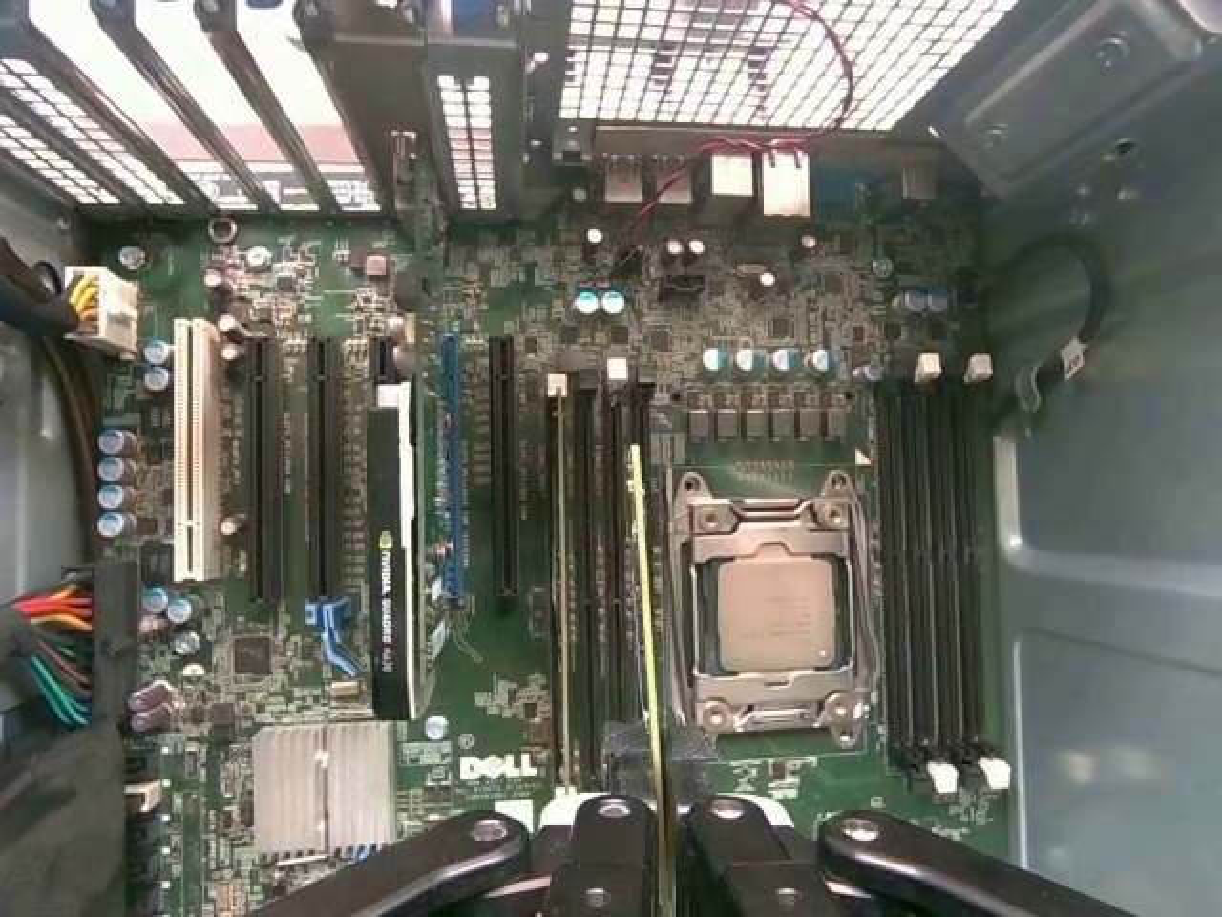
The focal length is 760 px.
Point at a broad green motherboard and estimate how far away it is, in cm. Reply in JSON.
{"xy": [430, 400], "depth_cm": 21.1}
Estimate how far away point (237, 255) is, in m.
0.262
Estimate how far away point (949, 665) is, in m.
0.284
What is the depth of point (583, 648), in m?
0.267
